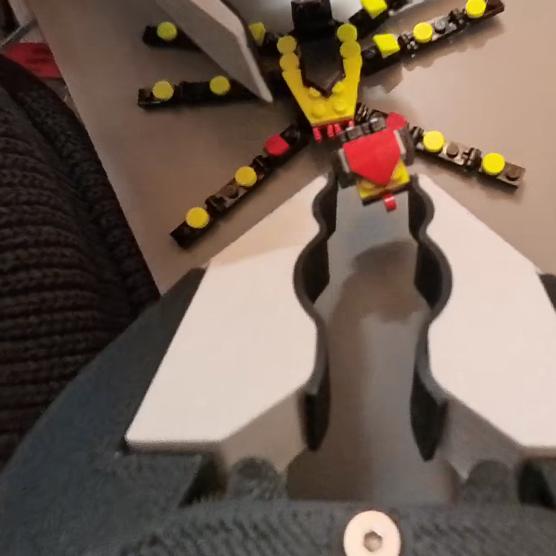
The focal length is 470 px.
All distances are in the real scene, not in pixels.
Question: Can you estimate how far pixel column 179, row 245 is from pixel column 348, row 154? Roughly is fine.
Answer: Best guess: 0.09 metres.

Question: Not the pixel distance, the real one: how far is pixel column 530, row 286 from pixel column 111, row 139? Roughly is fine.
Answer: Best guess: 0.19 metres.

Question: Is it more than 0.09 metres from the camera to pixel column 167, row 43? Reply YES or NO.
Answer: YES

